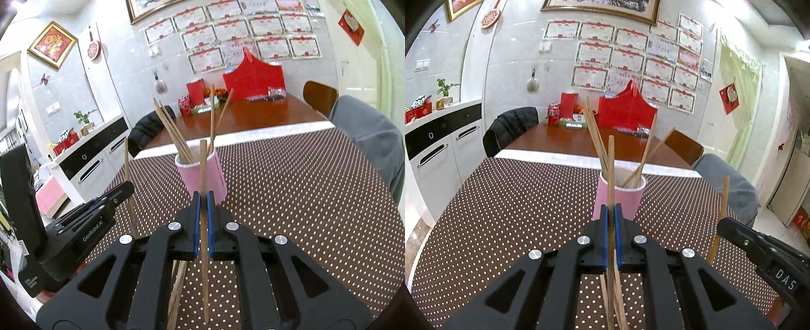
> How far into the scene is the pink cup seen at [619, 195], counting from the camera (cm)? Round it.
22cm, roughly.
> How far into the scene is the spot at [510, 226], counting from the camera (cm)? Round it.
22cm, roughly.
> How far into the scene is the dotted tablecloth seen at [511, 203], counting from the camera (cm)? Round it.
26cm, roughly.
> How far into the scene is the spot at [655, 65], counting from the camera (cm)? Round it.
93cm, roughly.
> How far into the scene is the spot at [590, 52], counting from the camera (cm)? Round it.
85cm, roughly.
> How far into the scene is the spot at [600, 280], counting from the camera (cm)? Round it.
18cm, roughly.
